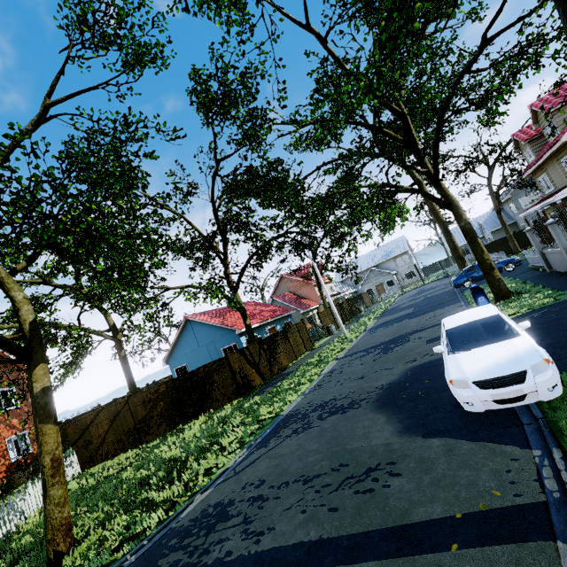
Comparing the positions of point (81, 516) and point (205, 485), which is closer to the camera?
point (205, 485)

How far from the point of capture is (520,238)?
31.2 m

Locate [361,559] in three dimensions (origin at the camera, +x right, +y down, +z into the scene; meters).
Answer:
(0.96, 3.37, 3.46)

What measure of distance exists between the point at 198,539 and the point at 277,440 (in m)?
3.26

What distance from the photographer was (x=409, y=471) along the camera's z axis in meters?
4.62

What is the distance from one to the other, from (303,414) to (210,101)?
42.7 ft

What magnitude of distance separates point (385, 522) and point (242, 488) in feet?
11.9

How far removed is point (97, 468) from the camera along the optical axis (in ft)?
42.1

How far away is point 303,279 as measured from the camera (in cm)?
4050

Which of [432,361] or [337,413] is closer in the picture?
[337,413]

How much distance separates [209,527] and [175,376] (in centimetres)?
2554

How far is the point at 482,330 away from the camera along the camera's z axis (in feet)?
25.2

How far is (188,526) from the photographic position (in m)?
5.73

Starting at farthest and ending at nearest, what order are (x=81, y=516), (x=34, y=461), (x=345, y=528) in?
1. (x=34, y=461)
2. (x=81, y=516)
3. (x=345, y=528)

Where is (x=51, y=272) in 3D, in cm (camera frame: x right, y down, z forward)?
(-914, -44, 1118)

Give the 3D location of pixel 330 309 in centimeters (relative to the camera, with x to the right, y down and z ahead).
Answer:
(505, 284, 3077)

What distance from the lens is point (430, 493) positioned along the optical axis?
4.01m

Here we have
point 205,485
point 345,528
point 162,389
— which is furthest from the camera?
point 162,389

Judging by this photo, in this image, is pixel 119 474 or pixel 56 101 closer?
pixel 56 101

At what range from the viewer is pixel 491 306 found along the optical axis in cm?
695

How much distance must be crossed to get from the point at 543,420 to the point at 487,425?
31.2 inches

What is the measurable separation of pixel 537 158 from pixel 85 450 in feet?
110

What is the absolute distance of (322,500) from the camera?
4793 mm
